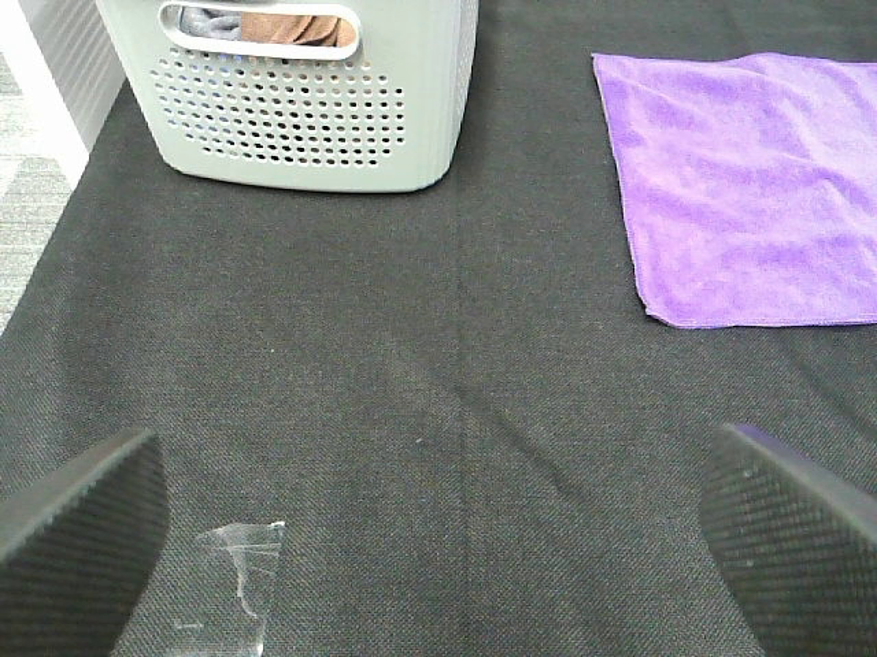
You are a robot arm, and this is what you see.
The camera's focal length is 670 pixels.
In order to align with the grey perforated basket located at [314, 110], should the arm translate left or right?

Left!

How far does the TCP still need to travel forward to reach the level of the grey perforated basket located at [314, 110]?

Still 36.8 centimeters.

